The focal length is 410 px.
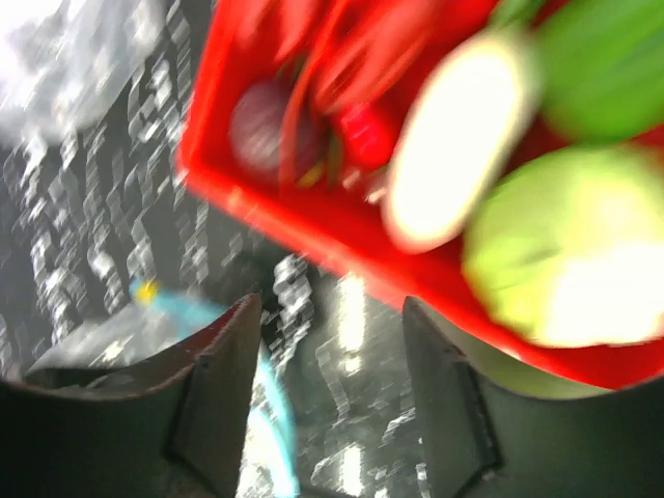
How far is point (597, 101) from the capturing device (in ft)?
0.57

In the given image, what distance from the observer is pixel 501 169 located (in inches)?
9.49

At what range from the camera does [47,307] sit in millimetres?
456

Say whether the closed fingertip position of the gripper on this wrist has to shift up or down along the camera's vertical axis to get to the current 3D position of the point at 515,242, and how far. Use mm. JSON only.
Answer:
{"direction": "up", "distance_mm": 24}

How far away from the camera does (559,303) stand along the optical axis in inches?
6.82

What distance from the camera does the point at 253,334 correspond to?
142 mm

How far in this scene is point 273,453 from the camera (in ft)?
1.21

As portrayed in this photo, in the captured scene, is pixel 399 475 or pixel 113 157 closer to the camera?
pixel 399 475

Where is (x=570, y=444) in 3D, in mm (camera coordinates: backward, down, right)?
(-52, 25, 30)

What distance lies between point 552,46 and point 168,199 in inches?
12.15

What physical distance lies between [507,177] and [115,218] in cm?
35.1

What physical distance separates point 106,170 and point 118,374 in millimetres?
362

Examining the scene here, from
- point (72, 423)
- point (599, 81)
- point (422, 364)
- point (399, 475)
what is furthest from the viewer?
point (399, 475)

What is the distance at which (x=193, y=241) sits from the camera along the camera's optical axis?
1.178 feet

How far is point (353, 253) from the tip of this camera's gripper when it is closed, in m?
0.08

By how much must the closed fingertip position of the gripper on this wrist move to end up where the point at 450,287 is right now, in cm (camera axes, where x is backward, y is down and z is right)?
(-7.7, 0.0, 6.5)

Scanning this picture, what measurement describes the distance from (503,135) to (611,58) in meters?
0.06

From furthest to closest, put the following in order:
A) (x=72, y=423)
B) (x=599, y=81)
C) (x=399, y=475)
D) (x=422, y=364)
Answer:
(x=399, y=475)
(x=599, y=81)
(x=422, y=364)
(x=72, y=423)

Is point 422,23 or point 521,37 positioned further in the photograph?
point 521,37

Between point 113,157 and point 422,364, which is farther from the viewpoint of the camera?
point 113,157

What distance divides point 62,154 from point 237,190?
267 millimetres

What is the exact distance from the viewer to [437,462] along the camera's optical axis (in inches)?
4.19

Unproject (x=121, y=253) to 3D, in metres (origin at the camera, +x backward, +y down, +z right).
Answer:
(-0.395, 0.000, -0.210)

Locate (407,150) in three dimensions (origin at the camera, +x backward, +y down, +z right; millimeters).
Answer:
(-230, -58, 40)

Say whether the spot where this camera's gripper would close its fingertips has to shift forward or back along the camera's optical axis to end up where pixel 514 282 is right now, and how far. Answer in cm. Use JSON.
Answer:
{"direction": "forward", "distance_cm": 3.7}

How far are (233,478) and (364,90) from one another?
174 millimetres

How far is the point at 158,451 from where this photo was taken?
0.07 metres
